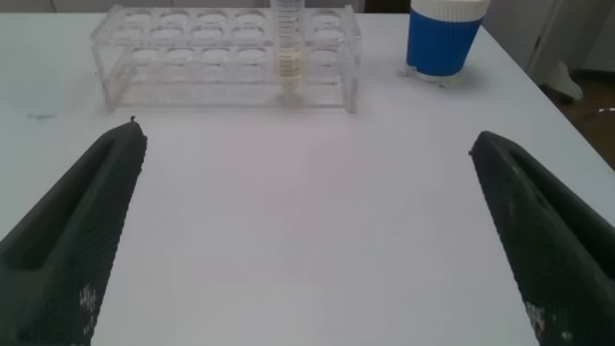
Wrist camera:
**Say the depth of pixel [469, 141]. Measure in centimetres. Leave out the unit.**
39.1

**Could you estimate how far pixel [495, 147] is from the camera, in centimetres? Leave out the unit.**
11.6

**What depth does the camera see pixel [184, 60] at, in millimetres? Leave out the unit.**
383

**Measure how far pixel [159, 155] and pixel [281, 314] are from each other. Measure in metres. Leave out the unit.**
0.178

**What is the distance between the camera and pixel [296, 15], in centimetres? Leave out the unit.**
36.6

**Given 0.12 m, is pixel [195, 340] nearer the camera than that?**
no

